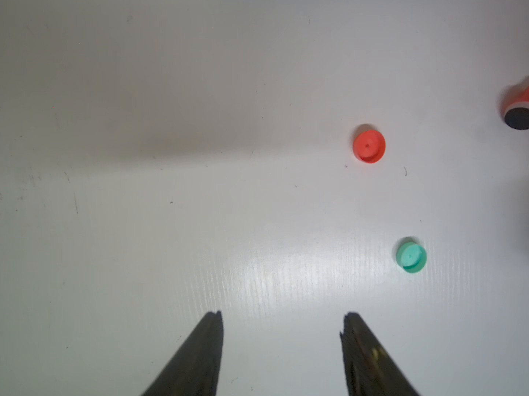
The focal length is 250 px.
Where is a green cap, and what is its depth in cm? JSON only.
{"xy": [412, 256], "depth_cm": 23.1}
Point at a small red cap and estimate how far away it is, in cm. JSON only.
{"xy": [370, 144], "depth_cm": 21.0}
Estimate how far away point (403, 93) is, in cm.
21.0
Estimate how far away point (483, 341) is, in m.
0.26
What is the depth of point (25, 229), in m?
0.18
